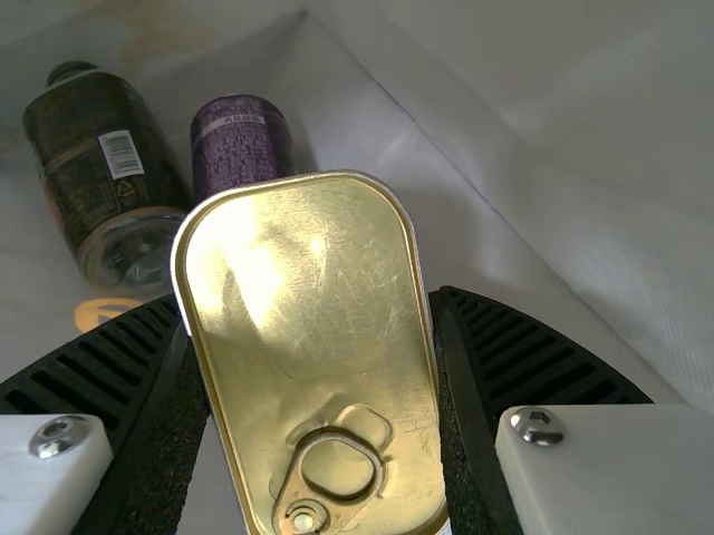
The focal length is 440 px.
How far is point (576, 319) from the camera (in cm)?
20.2
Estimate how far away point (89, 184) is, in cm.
21.3
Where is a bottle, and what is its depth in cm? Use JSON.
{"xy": [107, 168], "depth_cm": 21.7}
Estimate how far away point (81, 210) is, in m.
0.209
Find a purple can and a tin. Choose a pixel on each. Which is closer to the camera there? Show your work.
Purple can: at (241, 143), depth ≈ 21.7 cm
Tin: at (312, 289), depth ≈ 9.7 cm
Compare the depths: 9.7 < 21.7
Closer: tin
